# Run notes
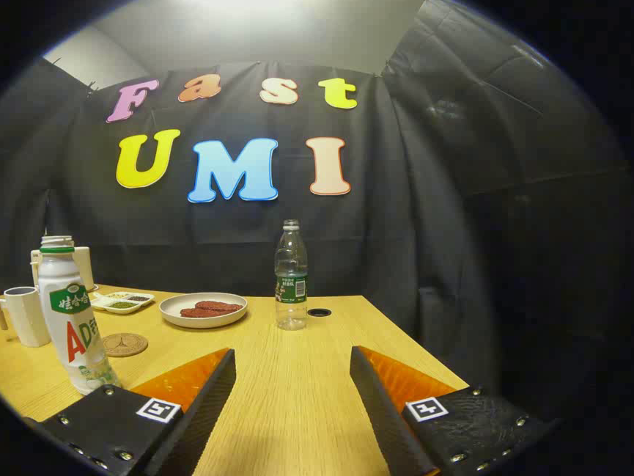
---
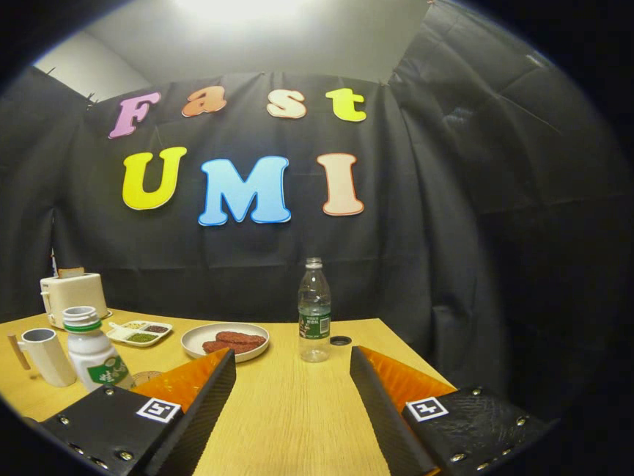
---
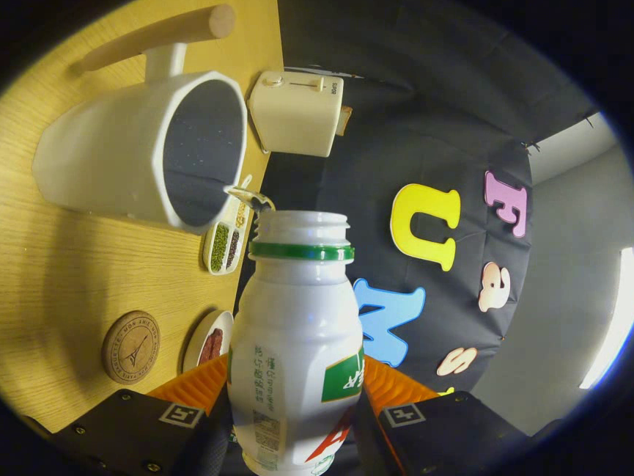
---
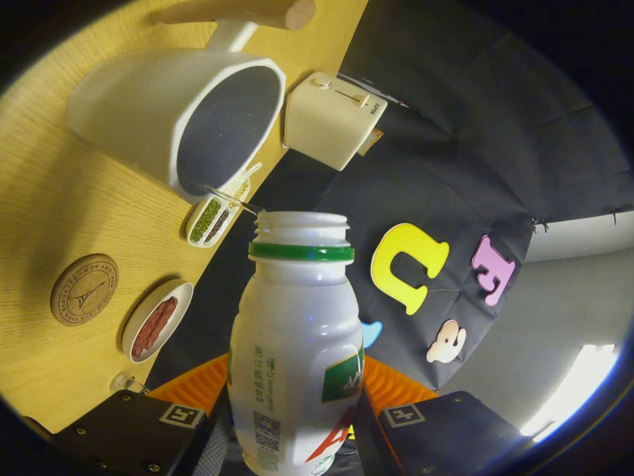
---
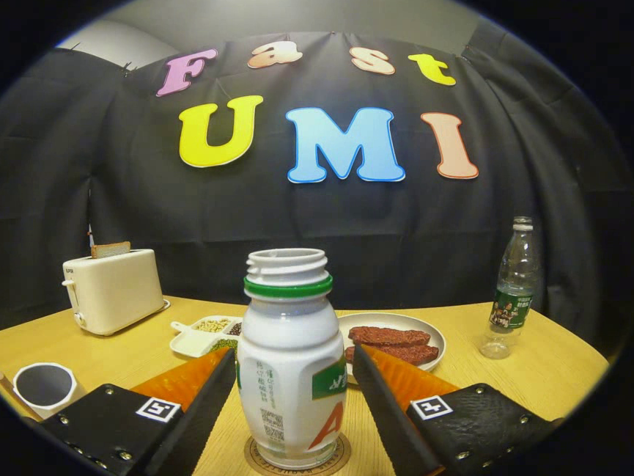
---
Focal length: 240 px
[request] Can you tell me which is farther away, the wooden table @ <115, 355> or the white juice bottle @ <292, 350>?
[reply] wooden table
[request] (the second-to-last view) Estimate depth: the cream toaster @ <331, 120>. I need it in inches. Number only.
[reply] 15.2
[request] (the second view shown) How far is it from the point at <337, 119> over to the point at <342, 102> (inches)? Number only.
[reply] 5.4
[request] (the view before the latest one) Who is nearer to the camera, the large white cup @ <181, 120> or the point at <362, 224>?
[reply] large white cup @ <181, 120>
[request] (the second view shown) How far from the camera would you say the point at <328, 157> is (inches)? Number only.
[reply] 37.3
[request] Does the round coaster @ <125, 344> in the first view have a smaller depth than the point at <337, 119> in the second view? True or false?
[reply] true
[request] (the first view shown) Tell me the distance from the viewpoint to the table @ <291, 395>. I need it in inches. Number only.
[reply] 8.2
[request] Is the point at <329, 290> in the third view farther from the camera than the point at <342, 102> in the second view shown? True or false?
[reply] false
